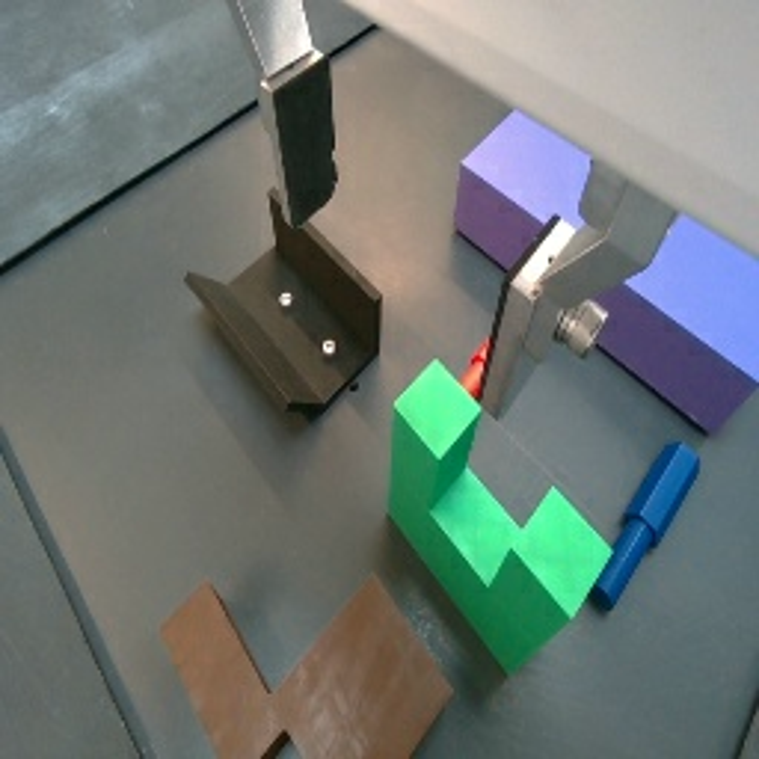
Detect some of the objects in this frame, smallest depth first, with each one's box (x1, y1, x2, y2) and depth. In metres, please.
1. green block: [388, 362, 611, 673], 0.200 m
2. brown flat block: [163, 578, 451, 759], 0.229 m
3. blue cylindrical peg: [593, 442, 700, 611], 0.287 m
4. purple rectangular block: [457, 113, 759, 433], 0.295 m
5. red object: [460, 341, 489, 400], 0.321 m
6. black metal bracket: [184, 190, 382, 415], 0.360 m

